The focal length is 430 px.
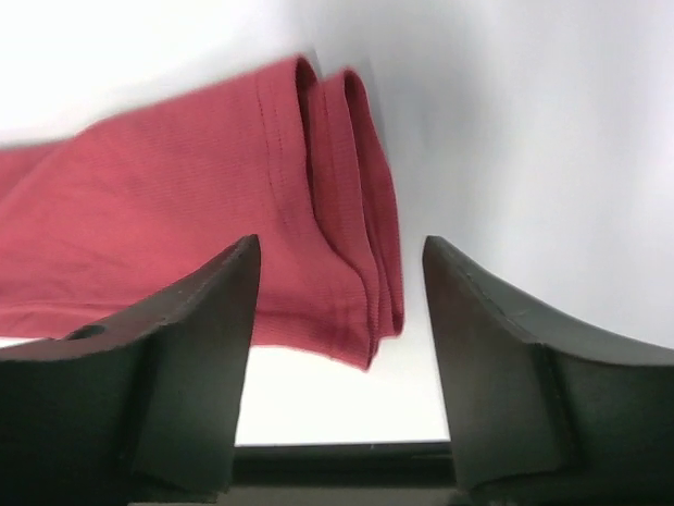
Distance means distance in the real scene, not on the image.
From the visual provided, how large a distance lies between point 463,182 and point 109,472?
154mm

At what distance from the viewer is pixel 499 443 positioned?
0.270 ft

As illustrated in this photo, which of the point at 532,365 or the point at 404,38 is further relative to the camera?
the point at 404,38

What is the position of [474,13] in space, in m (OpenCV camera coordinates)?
(0.052, -0.091, 0.160)

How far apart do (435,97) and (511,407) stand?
0.430ft

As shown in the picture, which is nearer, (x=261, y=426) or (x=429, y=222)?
(x=429, y=222)

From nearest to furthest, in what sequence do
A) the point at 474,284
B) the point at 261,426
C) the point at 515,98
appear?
1. the point at 474,284
2. the point at 515,98
3. the point at 261,426

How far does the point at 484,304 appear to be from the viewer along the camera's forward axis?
90mm

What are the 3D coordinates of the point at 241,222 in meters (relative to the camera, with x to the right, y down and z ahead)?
(-0.042, -0.014, 0.190)

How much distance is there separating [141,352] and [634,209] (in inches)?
6.97

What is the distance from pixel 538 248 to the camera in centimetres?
17.5

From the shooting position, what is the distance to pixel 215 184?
18.6 cm

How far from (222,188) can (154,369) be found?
0.396 feet

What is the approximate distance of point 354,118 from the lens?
173 millimetres

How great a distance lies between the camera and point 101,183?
0.658 feet

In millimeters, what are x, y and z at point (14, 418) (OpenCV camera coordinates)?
(-38, 20, 50)

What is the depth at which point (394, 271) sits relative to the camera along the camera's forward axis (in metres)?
0.189

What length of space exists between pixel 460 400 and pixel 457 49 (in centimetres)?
13.1

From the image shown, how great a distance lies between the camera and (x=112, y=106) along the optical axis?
20.8 cm

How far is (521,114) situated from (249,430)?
208mm

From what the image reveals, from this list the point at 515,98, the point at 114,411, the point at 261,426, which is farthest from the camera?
the point at 261,426

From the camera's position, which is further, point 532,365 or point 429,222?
point 429,222

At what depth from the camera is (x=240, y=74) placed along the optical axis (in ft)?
0.617
